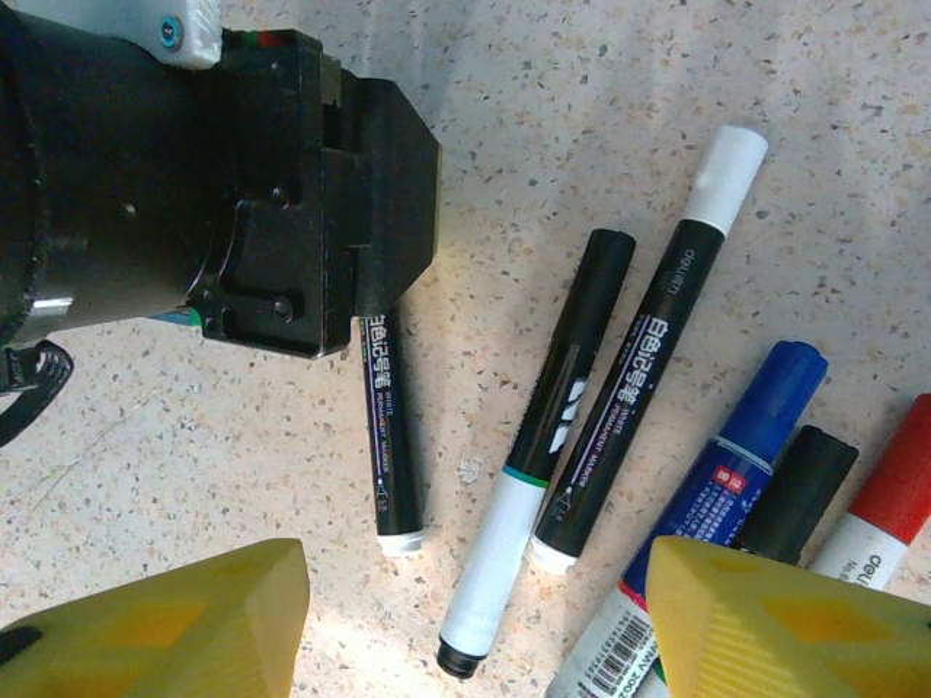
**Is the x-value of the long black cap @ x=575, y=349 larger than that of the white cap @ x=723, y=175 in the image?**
no

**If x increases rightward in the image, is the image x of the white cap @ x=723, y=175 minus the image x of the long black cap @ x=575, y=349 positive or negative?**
positive

